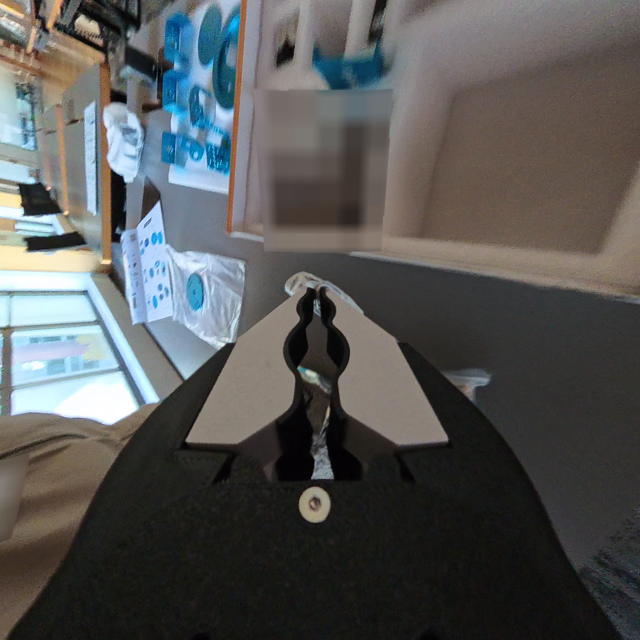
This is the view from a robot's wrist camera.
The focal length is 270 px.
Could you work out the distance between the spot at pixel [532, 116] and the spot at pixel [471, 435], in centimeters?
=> ~22.4cm
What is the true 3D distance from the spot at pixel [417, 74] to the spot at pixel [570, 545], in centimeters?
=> ~33.4cm
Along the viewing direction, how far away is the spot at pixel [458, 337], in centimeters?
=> ~22.9cm
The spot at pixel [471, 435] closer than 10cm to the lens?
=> Yes
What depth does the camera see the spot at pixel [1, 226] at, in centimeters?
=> ~450.8cm
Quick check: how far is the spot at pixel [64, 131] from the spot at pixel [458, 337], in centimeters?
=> ~265.1cm
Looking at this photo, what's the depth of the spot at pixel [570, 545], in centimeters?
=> ~18.9cm
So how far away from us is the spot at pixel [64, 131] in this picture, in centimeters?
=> ~175.0cm
